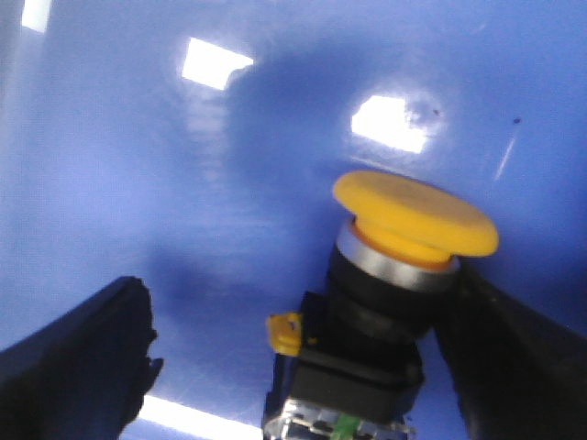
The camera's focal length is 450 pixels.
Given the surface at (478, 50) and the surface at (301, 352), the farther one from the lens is the surface at (478, 50).
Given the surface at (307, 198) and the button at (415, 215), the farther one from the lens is the surface at (307, 198).
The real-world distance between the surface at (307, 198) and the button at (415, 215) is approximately 4.1 centimeters.
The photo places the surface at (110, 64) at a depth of 12.8 centimeters.
